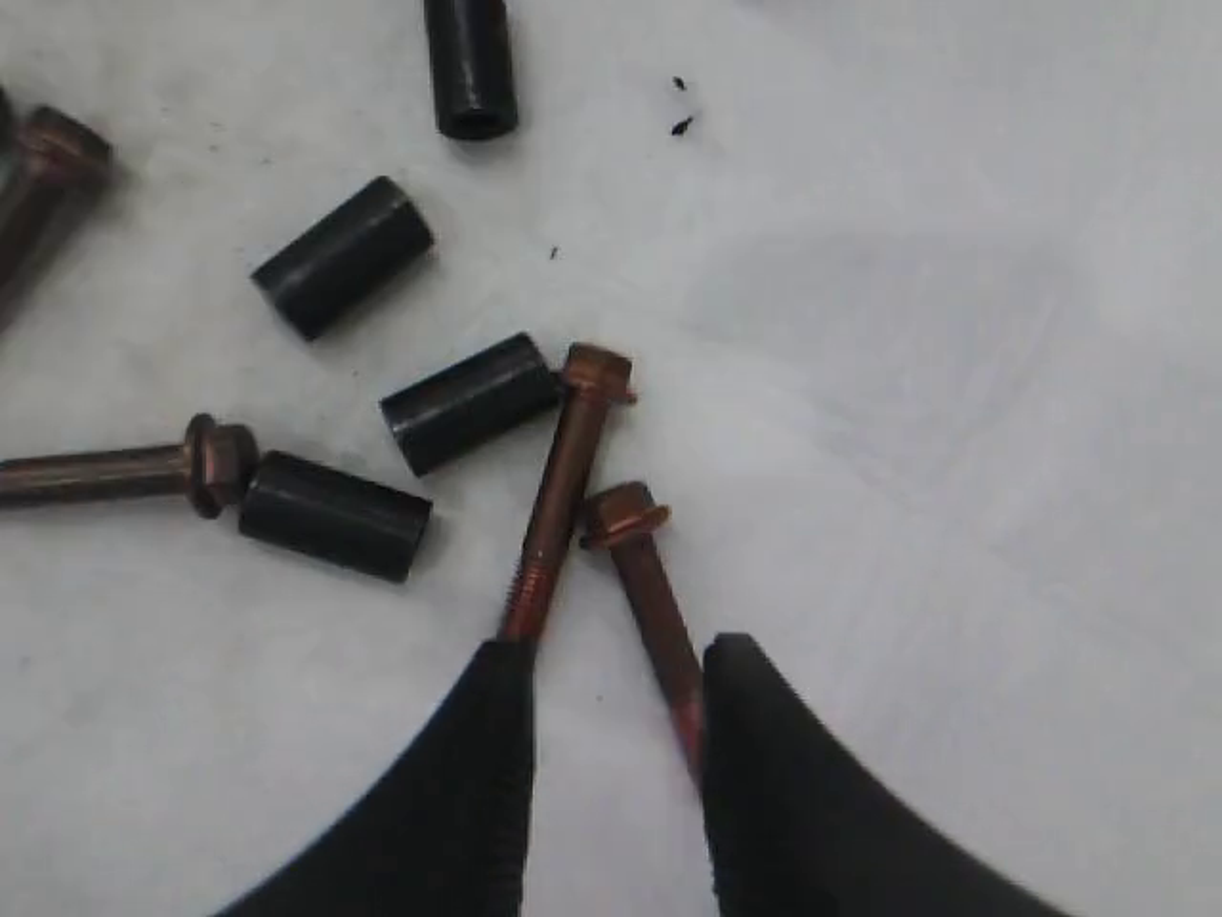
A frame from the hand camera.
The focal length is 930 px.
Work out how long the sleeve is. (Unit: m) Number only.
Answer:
0.034
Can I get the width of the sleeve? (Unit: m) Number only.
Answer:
0.017
